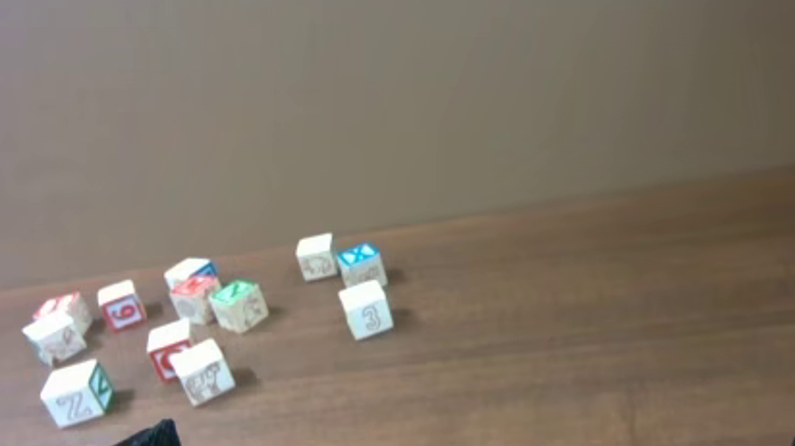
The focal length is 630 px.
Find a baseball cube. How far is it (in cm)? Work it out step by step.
Pixel: (78, 392)
Edge pixels: (68, 368), (84, 419)
Apparent span = √((84 − 68)² + (419 − 368)²) = 53 px
True span ≈ 3.8 cm
Depth = focal length × true span ÷ apparent span = 630 × 3.8 ÷ 53 = 45.2 cm
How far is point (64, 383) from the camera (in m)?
0.427
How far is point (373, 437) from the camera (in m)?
0.374
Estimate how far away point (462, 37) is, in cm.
57.2
